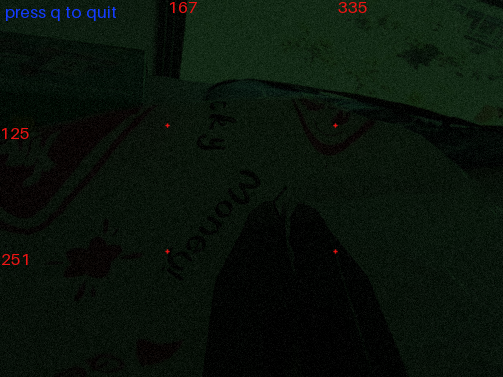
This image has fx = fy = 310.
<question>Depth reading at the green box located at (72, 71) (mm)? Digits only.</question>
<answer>307</answer>
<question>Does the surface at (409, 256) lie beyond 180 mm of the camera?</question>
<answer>nope</answer>
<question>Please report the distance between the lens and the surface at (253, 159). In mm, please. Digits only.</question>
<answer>124</answer>
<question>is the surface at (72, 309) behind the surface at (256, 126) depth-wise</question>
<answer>nope</answer>
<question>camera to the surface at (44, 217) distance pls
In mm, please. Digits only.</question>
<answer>119</answer>
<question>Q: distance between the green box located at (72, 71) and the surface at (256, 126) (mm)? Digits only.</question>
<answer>270</answer>
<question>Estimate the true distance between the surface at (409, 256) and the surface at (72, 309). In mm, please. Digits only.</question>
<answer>120</answer>
